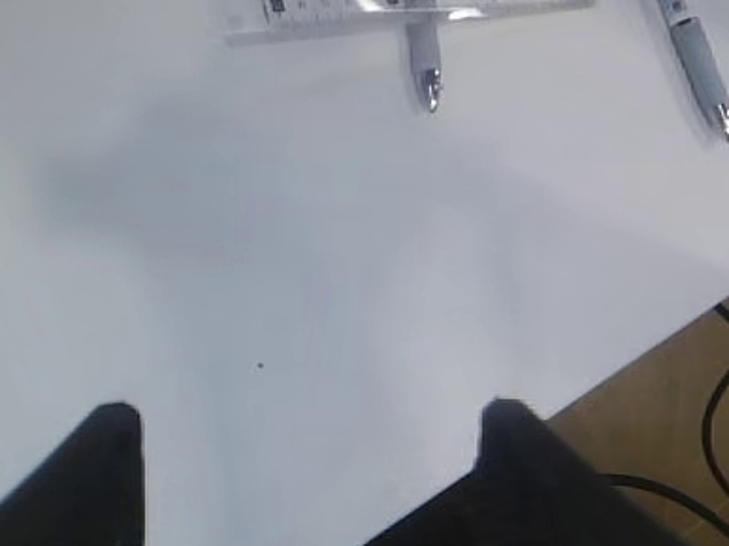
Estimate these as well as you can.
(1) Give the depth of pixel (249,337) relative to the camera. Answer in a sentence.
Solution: The camera is separated from pixel (249,337) by 32.2 centimeters.
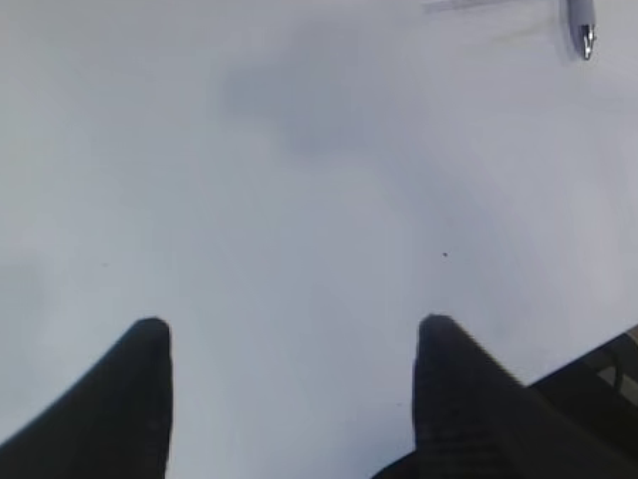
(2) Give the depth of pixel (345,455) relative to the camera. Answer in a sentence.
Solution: The camera is separated from pixel (345,455) by 31.9 centimeters.
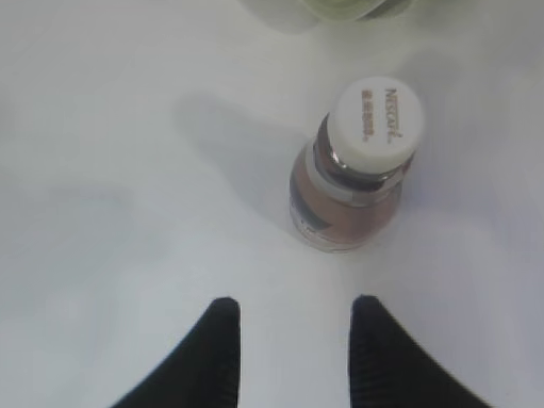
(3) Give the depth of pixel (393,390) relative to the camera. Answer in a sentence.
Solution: The camera is separated from pixel (393,390) by 8.1 centimeters.
